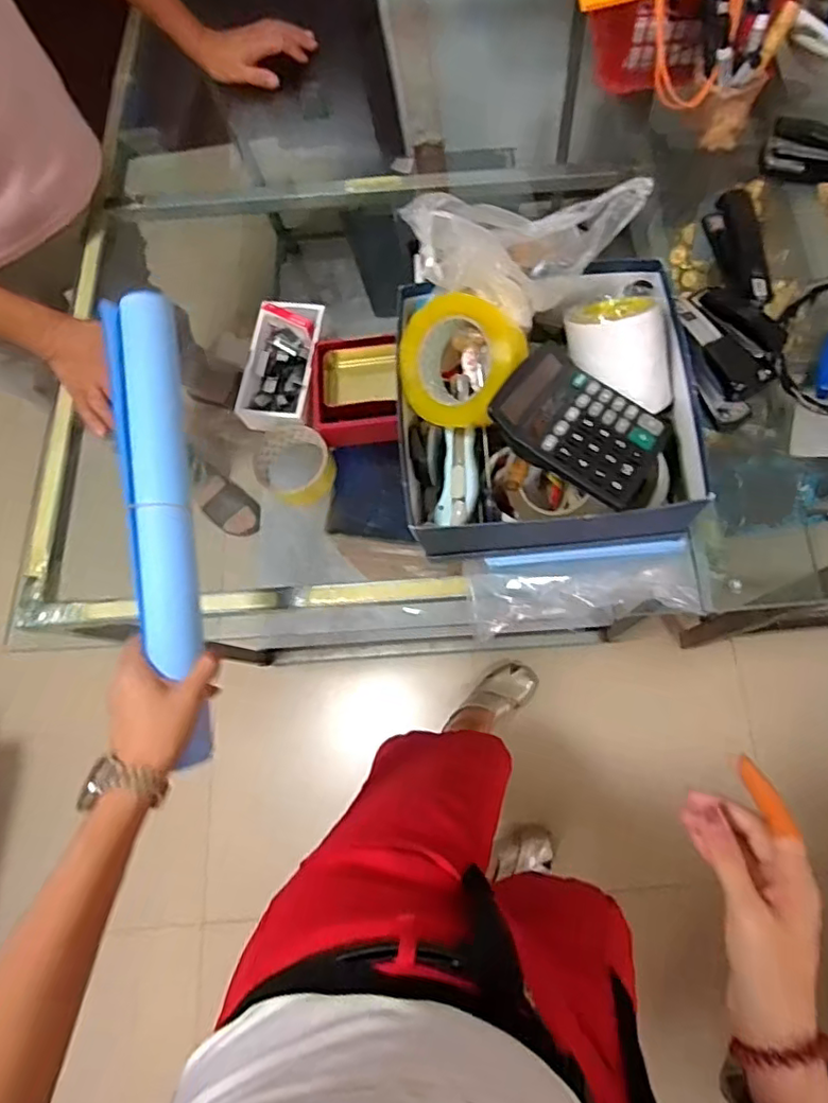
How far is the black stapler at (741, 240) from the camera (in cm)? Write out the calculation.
Edges: (723, 192), (762, 309)
True size ≈ 14.0 cm
Size in the image = √((762 - 723)² + (309 - 192)²) = 123 px
Focal length ≈ 620 px
Distance from the camera = focal length × true size / size in the image = 620 × 14.0 / 123 = 70.6 cm
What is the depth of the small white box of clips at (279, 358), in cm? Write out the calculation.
Edges: (288, 303), (264, 431)
True size ≈ 15.8 cm
Size in the image = √((288 - 264)² + (431 - 303)²) = 130 px
Distance from the camera = focal length × true size / size in the image = 620 × 15.8 / 130 = 75.4 cm
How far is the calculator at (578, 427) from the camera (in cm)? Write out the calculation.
Edges: (507, 378), (650, 482)
True size ≈ 15.7 cm
Size in the image = √((650 - 507)² + (482 - 378)²) = 177 px
Distance from the camera = focal length × true size / size in the image = 620 × 15.7 / 177 = 55.0 cm
